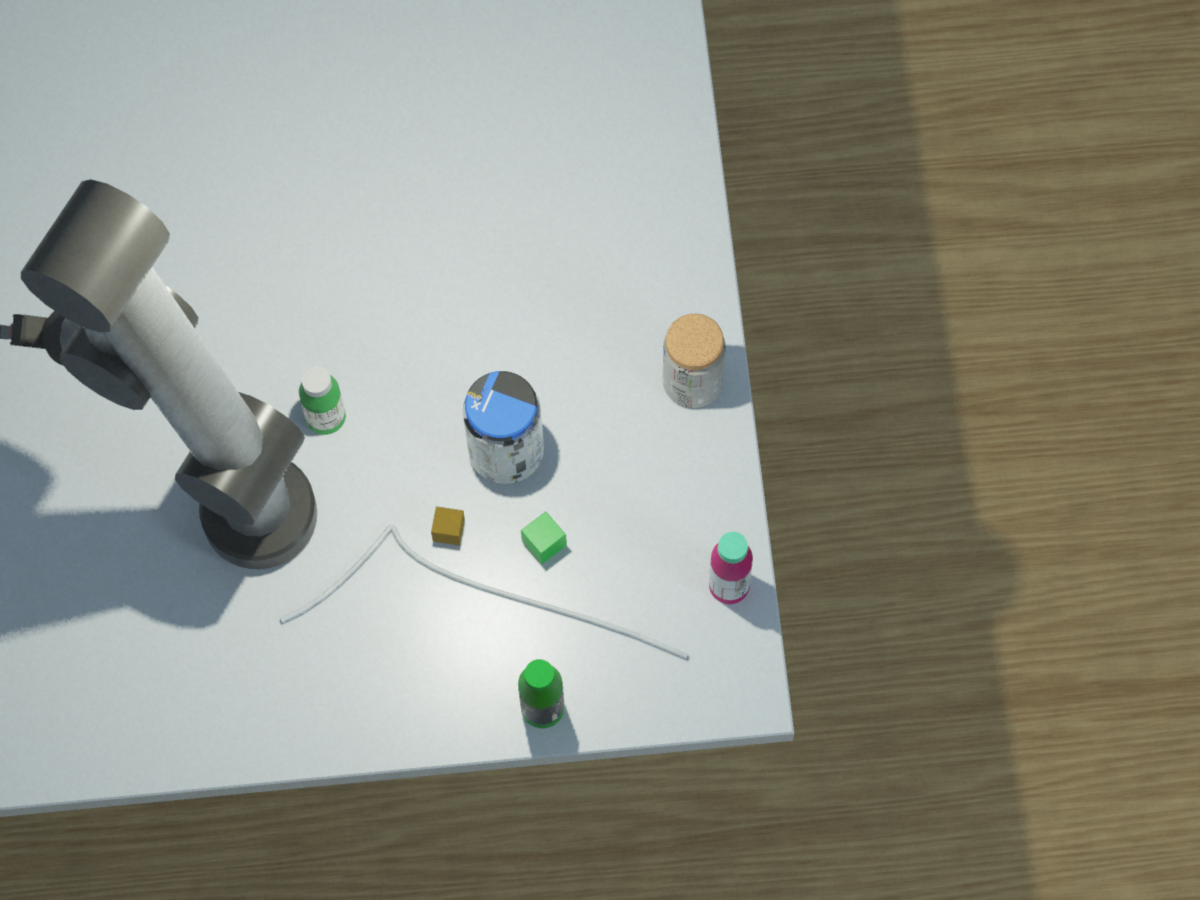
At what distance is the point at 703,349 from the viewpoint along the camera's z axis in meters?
2.964

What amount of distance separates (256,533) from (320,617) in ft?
0.366

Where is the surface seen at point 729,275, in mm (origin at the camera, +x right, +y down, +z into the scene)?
(144, -193, 3123)

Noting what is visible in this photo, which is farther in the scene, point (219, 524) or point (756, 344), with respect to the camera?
point (756, 344)

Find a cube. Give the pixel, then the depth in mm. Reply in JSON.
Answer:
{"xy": [447, 525], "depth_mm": 2985}

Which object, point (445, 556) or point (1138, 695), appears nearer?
point (445, 556)

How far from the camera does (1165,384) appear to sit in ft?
12.993

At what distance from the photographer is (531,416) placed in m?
2.919

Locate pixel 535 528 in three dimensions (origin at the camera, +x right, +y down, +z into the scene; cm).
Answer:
(-6.8, 8.3, 297.7)

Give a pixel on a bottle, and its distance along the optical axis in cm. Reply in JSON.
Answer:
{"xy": [321, 401], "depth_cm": 298.4}

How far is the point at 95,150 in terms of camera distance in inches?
125.59

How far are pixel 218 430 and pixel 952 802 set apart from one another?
4.548ft

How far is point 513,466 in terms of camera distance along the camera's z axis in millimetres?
2984

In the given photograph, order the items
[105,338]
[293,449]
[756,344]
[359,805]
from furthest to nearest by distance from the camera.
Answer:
[756,344], [359,805], [293,449], [105,338]

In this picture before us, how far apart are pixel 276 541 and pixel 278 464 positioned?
15.5 cm

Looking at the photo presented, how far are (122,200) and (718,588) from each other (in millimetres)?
796

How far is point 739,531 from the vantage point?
118.52 inches

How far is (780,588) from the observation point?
3.855 m

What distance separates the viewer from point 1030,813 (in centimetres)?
373.4
